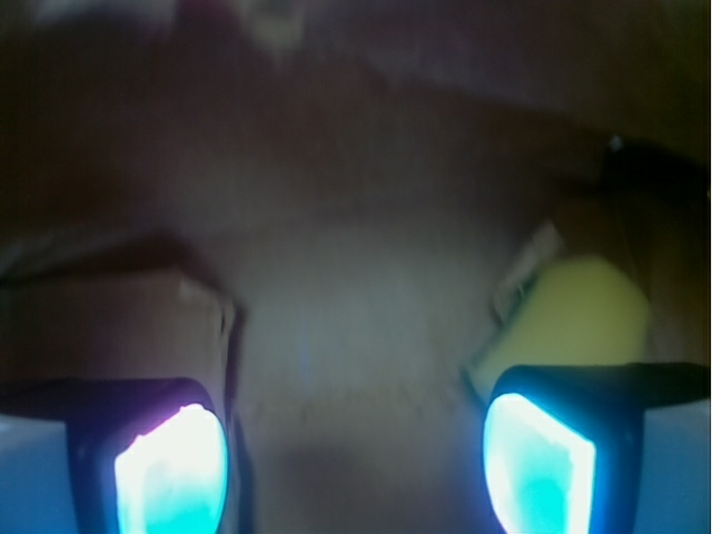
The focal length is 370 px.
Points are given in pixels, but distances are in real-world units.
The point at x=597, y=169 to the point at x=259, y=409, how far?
roughly 6.0 inches

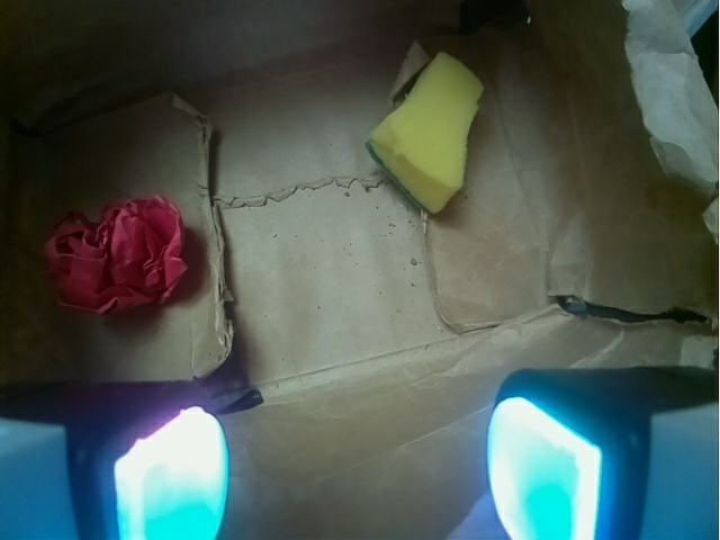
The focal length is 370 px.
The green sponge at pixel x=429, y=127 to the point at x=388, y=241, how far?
roughly 2.3 inches

